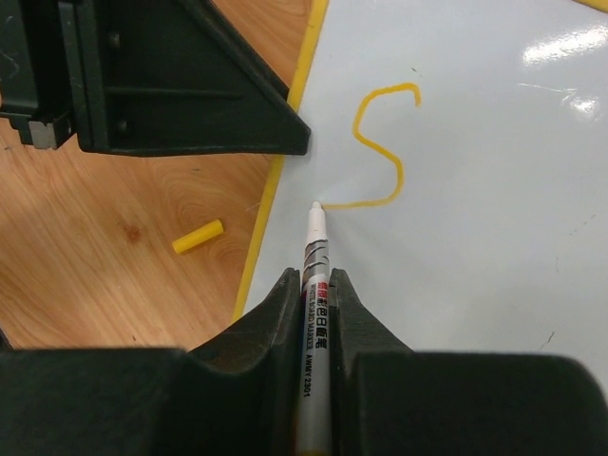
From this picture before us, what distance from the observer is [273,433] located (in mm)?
63

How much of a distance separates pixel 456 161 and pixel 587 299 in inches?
3.42

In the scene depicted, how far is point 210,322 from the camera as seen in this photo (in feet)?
1.062

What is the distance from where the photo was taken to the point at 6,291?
32.9 centimetres

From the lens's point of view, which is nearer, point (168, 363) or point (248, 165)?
point (168, 363)

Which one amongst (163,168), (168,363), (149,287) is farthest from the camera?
(163,168)

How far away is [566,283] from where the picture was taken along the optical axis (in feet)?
0.554

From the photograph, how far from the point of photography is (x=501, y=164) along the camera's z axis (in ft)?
0.504

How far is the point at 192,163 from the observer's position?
36.6 centimetres

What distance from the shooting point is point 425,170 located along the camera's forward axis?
16.5 centimetres

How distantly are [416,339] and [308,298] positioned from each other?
12.2 centimetres

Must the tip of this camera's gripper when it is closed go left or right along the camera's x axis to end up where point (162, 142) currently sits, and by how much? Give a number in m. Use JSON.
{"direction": "left", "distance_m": 0.058}

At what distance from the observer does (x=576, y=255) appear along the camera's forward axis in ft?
0.530

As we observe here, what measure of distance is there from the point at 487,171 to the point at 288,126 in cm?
8.2

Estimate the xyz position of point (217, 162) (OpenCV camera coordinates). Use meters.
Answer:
(-0.076, -0.058, 0.367)

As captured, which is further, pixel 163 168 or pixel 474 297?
pixel 163 168

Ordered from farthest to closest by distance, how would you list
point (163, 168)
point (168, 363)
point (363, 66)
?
1. point (163, 168)
2. point (363, 66)
3. point (168, 363)

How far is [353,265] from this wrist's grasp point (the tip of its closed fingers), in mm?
57

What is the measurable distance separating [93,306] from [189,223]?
9.5cm

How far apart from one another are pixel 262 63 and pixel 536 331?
0.172 metres

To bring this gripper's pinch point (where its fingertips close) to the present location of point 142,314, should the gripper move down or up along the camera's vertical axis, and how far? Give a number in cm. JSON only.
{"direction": "down", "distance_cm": 4.9}

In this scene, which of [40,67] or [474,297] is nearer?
[40,67]

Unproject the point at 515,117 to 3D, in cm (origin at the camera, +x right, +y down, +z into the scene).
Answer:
(7.8, -4.1, 14.4)

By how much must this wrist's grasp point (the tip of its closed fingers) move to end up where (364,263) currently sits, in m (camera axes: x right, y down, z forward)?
(0.025, -0.001, 0.050)

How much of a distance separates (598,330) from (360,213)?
121mm

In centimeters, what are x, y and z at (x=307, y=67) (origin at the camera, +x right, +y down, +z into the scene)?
(0.2, -6.3, 16.0)

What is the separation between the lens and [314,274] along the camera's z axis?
13.5 cm
